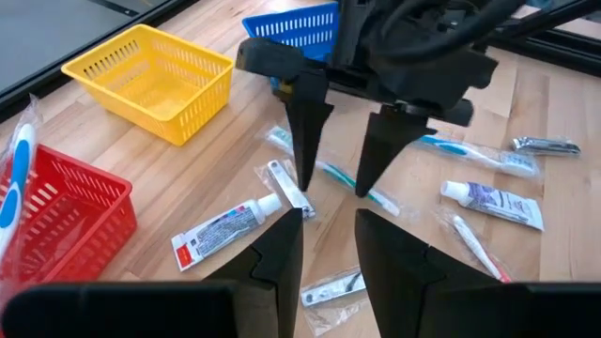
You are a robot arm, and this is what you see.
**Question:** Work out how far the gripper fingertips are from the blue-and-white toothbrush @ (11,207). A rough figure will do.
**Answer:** 10 inches.

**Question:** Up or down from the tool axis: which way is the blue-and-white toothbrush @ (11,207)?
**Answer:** Down.

